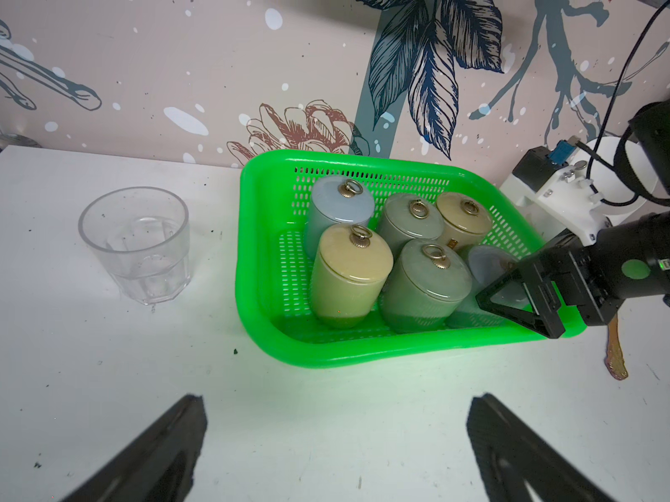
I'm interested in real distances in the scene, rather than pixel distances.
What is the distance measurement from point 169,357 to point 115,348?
0.048 meters

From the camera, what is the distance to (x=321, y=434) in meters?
0.256

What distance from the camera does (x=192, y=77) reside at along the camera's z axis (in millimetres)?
399

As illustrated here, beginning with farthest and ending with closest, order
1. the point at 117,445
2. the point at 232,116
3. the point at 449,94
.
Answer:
the point at 449,94
the point at 232,116
the point at 117,445

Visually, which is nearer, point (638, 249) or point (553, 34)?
point (638, 249)

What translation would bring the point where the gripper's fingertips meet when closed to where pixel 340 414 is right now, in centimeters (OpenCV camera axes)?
(0.4, 9.7, 17.4)

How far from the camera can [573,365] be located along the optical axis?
372 mm

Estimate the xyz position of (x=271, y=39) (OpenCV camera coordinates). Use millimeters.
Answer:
(-87, -276, 387)

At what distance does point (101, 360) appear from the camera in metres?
0.256

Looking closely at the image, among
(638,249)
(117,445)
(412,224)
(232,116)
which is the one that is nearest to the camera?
(638,249)

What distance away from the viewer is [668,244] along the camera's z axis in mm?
187

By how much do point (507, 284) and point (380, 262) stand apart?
0.402 feet

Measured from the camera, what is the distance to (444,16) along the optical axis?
40.8 cm

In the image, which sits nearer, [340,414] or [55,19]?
[340,414]

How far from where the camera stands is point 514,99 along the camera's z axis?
52.2 cm

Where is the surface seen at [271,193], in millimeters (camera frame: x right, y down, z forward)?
(-81, -69, 358)

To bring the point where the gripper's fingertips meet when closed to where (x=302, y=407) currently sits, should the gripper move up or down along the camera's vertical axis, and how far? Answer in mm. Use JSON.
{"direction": "down", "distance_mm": 89}

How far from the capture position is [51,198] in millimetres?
352

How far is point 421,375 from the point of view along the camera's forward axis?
314 millimetres

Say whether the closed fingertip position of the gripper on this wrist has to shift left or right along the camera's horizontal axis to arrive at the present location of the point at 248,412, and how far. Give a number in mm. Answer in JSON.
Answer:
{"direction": "left", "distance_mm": 78}

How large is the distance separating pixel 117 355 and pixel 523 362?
1.474 feet

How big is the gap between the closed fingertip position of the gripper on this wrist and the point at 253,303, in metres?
0.140

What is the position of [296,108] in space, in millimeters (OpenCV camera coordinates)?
(-62, -216, 454)

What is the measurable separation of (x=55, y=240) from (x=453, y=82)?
1.971 feet

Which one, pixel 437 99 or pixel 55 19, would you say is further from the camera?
pixel 437 99

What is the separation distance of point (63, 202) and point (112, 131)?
0.135 meters

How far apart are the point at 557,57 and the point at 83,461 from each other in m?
0.789
